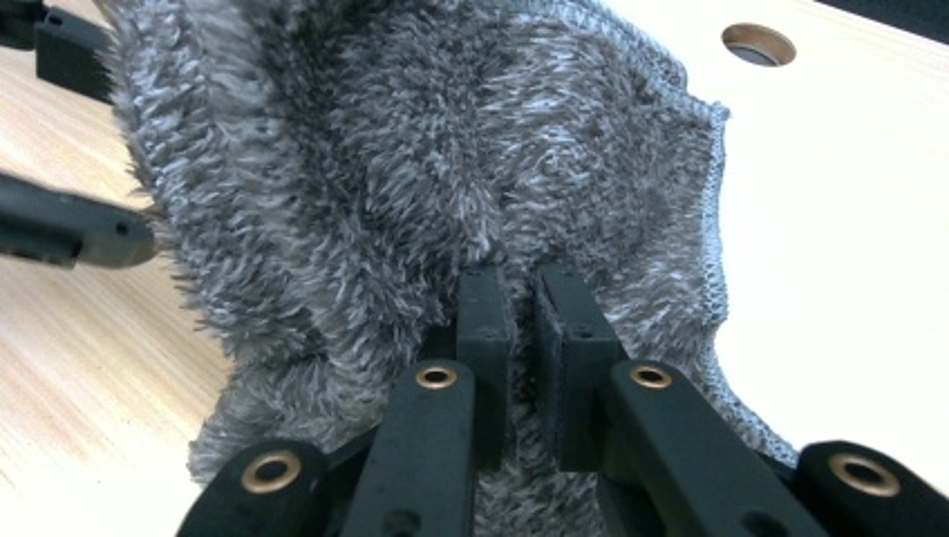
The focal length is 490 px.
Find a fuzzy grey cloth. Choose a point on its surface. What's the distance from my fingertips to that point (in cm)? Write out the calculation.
Where the fingertips would meet: pixel (512, 296), depth: about 11.2 cm
Fuzzy grey cloth: pixel (381, 142), depth: about 9.2 cm
Forward = object depth - fingertip depth = 9.2 - 11.2 = -2.0 cm
Right of the fingertips: about -2.6 cm
Down from the fingertips: about -3.0 cm
Total distance = sqrt(forward^2 + right^2 + down^2) = sqrt((-2.0)^2 + (-2.6)^2 + (-3.0)^2) = 4.4 cm
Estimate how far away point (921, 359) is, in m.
0.21
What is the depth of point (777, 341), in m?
0.21
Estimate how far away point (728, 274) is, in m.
0.23
